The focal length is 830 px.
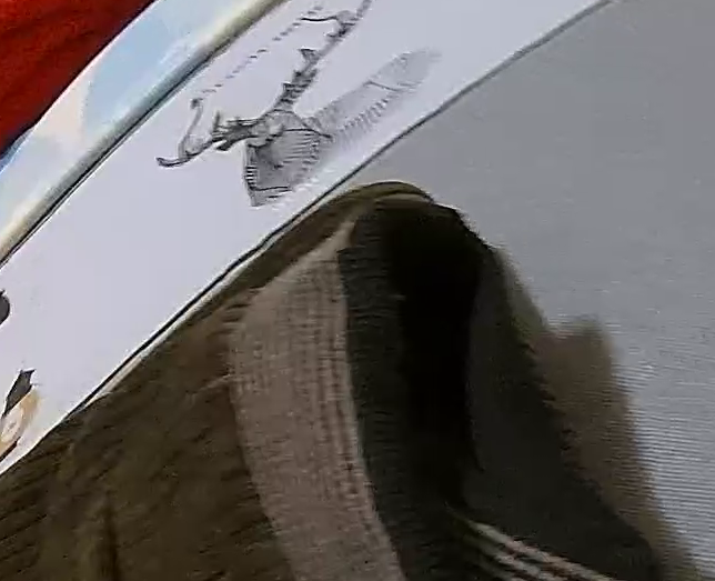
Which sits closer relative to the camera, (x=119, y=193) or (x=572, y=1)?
(x=572, y=1)

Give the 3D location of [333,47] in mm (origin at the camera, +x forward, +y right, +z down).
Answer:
(519, -20, -155)

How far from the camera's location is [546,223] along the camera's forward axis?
28.6 centimetres

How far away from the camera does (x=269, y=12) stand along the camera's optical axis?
65.6 centimetres

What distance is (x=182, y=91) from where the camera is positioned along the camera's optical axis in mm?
665

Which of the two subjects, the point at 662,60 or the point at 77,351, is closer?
the point at 662,60

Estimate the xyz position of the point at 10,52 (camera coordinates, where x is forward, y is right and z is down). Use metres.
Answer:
(0.895, -0.415, -0.286)

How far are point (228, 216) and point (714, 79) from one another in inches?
10.41

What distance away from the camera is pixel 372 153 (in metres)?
0.40

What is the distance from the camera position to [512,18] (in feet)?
1.33

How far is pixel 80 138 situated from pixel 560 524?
2.364 ft

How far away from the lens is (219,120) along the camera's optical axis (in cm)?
56.2

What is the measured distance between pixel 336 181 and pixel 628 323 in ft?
0.65

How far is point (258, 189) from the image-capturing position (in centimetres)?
45.1

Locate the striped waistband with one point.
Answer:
(351, 570)

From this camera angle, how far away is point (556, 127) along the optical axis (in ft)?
1.05

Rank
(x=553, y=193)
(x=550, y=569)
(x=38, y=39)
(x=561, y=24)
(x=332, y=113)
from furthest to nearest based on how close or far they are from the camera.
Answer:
(x=38, y=39)
(x=332, y=113)
(x=561, y=24)
(x=553, y=193)
(x=550, y=569)

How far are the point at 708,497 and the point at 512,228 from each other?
0.445ft
